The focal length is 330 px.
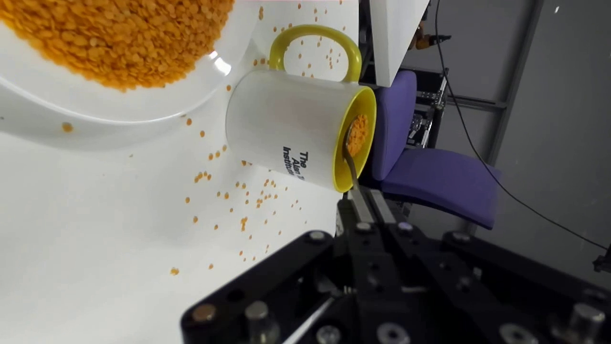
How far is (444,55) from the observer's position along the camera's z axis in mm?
2732

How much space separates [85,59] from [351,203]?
139mm

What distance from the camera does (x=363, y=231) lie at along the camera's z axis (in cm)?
11.9

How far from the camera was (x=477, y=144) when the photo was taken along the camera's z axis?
2.636 metres

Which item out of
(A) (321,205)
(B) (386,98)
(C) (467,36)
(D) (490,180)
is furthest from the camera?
(C) (467,36)

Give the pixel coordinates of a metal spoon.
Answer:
(352, 169)

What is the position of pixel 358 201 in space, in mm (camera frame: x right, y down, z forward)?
(27, 14, 154)

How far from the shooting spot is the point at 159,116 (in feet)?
0.589

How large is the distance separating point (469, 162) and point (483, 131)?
4.150ft

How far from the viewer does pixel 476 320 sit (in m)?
0.074

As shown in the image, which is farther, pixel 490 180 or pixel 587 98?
pixel 587 98

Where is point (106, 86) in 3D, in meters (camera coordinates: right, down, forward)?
(-0.093, -0.041, 0.157)

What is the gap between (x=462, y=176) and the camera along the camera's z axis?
147.4 centimetres

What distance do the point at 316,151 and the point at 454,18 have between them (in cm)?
305.7

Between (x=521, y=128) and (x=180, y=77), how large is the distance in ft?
9.544

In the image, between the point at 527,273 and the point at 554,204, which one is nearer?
the point at 527,273

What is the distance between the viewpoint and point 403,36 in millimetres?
540

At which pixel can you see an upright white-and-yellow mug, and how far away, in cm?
(286,122), 22.9 cm

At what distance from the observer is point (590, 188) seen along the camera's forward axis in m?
2.314
